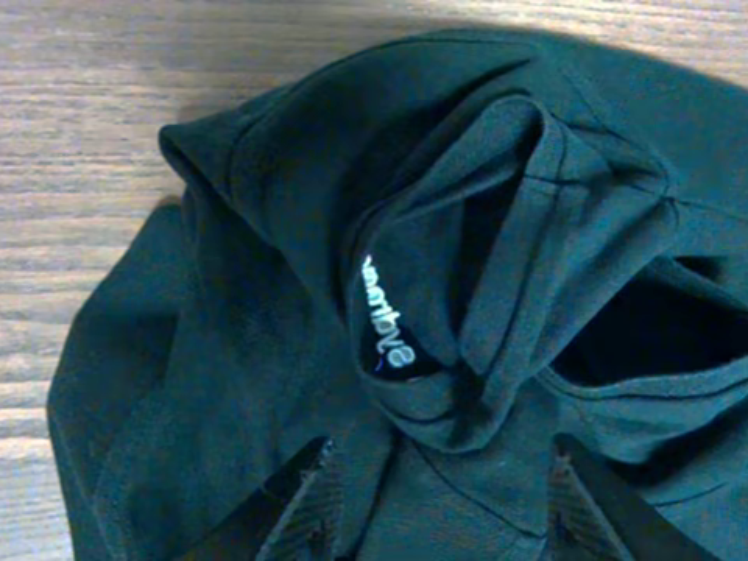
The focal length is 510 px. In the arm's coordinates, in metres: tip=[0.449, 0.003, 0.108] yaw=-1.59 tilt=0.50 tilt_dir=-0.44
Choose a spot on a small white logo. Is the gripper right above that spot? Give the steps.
Small white logo: at (393, 345)
Going straight down, the gripper lands at: (384, 384)
Error right in the picture ≈ 0.003 m
Error up in the picture ≈ 0.013 m
Picture right, in the arm's axes = (cos(yaw), sin(yaw)) = (cos(-1.59), sin(-1.59)) = (-0.019, -1.000)
Picture up, in the arm's axes = (-sin(yaw), cos(yaw)) = (1.000, -0.019)
Move = error right × picture right + error up × picture up = 0.003 × (-0.019, -1.000) + 0.013 × (1.000, -0.019) = (0.013, -0.003) m
Target = tip + move = (0.449, 0.003) + (0.013, -0.003) = (0.462, 0.000) m
Distance to move = √(0.013² + (-0.003)²) = 0.013 m
Lined up (within 0.02 m)? 0.013 < 0.02, so yes
